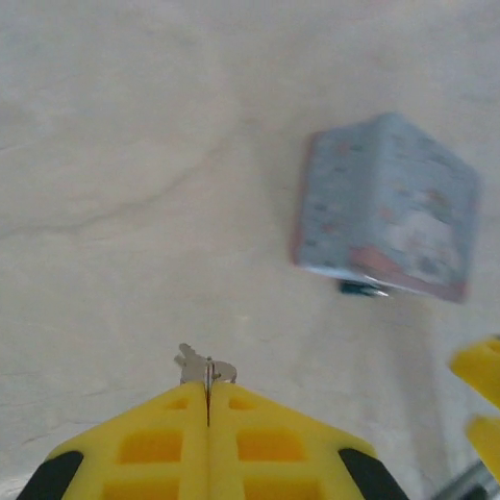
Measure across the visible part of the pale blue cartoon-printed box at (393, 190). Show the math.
Real span ~ 12.9 cm
Edge pixels: (375, 282), (407, 121)
Apparent span = sqrt((407 - 375)**2 + (282 - 121)**2) = 164 px
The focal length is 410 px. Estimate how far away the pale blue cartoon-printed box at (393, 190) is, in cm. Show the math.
Distance from the camera = focal length * real span / apparent span = 410 * 12.9 / 164 = 32.2 cm
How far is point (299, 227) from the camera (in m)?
0.35
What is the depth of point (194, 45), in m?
0.29
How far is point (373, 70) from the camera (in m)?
0.42
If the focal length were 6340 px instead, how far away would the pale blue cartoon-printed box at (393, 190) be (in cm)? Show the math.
Distance from the camera = focal length * real span / apparent span = 6340 * 12.9 / 164 = 498.7 cm
